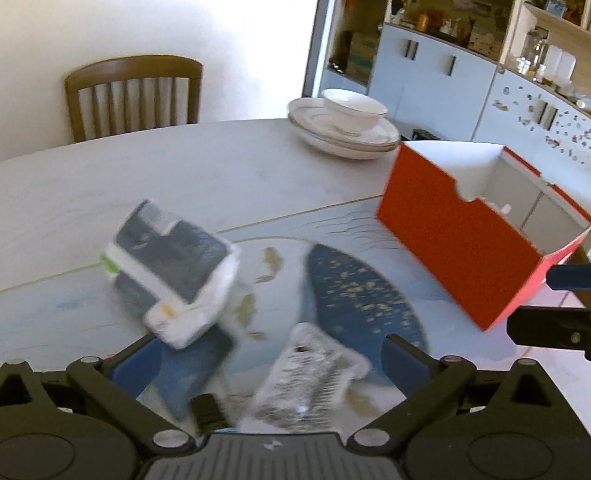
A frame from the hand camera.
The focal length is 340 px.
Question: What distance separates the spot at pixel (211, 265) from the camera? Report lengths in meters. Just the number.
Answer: 0.256

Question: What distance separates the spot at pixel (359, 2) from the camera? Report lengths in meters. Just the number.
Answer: 2.471

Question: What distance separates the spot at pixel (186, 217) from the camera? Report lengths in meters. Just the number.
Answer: 0.378

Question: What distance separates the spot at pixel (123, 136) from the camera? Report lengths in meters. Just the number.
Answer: 0.511

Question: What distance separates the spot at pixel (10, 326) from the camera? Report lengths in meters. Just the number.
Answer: 0.220

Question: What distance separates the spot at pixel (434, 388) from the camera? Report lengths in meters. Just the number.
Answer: 0.078

